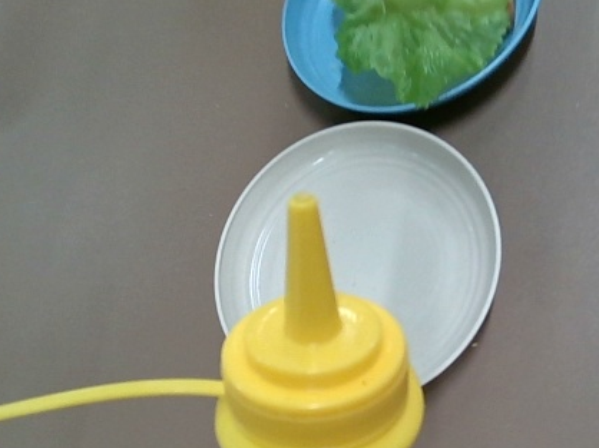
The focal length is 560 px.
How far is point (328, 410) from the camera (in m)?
0.106
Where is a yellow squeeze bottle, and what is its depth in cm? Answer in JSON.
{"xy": [320, 408], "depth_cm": 10.6}
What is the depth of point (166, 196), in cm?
45.9
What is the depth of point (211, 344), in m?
0.411
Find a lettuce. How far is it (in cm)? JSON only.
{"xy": [424, 23], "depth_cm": 39.1}
